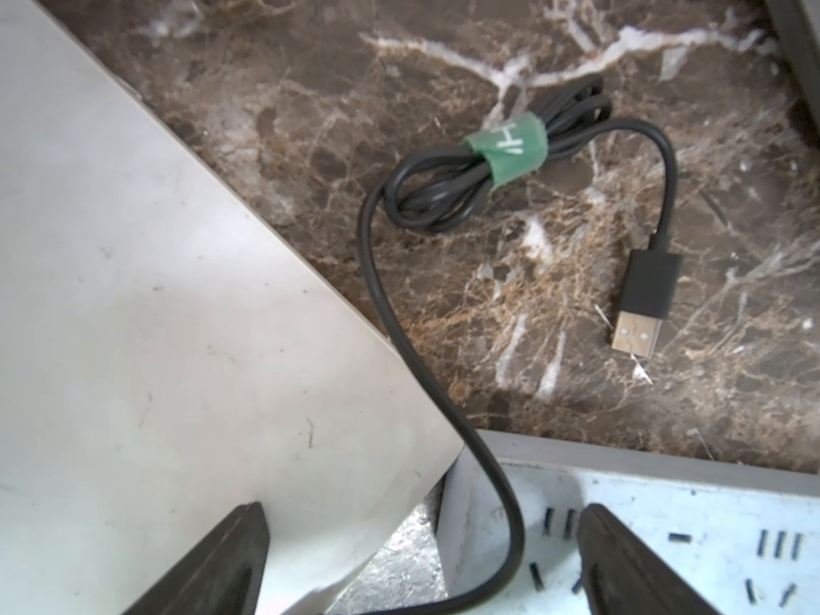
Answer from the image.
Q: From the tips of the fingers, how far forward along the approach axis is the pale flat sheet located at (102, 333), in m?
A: 0.016 m in the pointing direction.
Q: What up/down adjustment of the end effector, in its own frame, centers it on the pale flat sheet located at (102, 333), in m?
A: The gripper should go 0.045 m up.
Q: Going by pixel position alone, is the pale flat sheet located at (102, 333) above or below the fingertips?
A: The pale flat sheet located at (102, 333) appears above the fingertips in the image.
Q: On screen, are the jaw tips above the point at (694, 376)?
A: No.
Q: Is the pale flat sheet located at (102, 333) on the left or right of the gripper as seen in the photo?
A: Confirmed: left.
